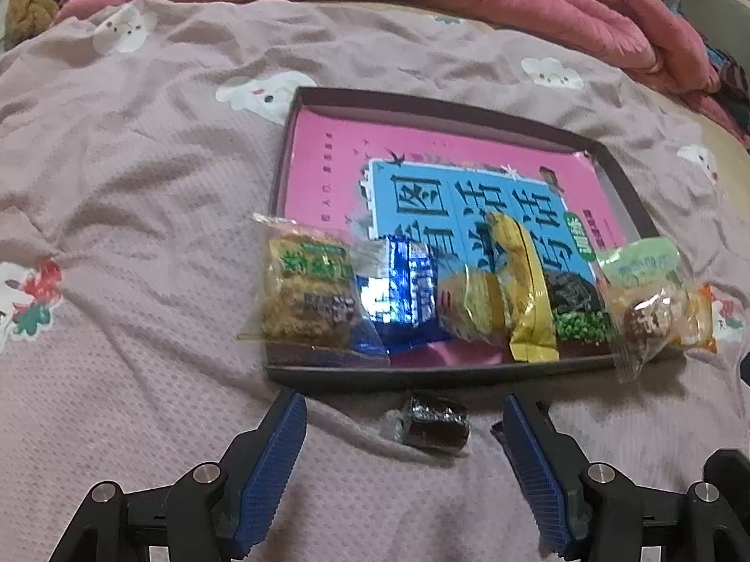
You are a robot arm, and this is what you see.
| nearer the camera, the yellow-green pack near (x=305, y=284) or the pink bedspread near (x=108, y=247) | the yellow-green pack |
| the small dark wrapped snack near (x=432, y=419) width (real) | 3.6 cm |
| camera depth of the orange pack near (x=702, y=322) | 20.4 cm |
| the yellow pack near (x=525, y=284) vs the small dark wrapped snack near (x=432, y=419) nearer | the small dark wrapped snack |
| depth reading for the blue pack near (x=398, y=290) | 19.1 cm |
